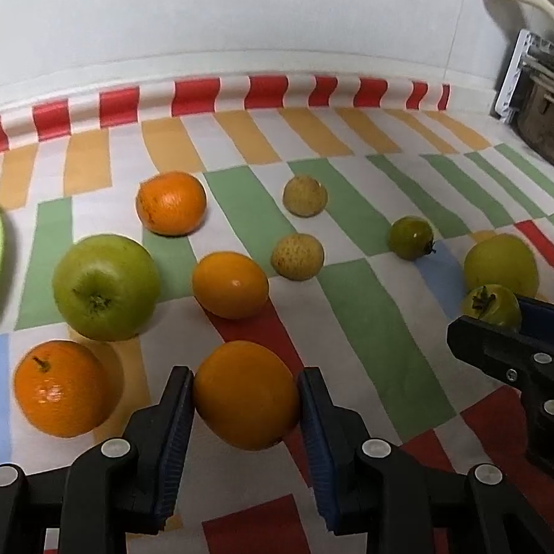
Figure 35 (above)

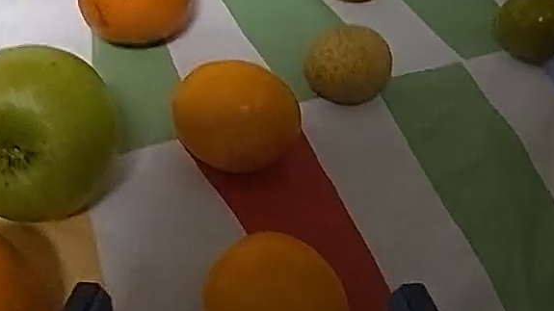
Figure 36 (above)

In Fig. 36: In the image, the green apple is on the left.
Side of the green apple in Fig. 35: left.
